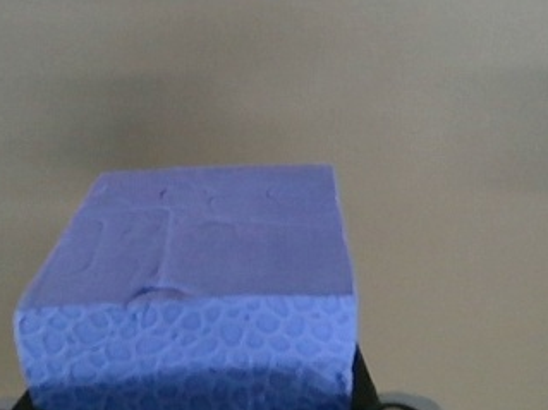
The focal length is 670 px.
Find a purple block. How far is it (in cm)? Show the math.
Pixel: (186, 321)
Edge pixels: (18, 343), (354, 343)
Apparent size = 354 - 18 = 336 px
Actual size ≈ 5.7 cm
Depth = focal length × actual size / apparent size = 670 × 5.7 / 336 = 11.4 cm
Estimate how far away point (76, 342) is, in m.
0.113
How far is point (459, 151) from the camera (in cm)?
33.2
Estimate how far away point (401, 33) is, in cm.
31.4
